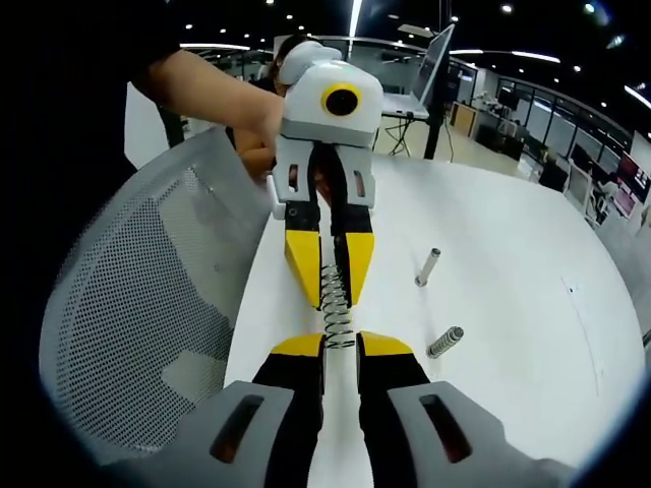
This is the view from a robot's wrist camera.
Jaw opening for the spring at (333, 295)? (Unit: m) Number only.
0.016

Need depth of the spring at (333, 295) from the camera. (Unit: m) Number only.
0.133

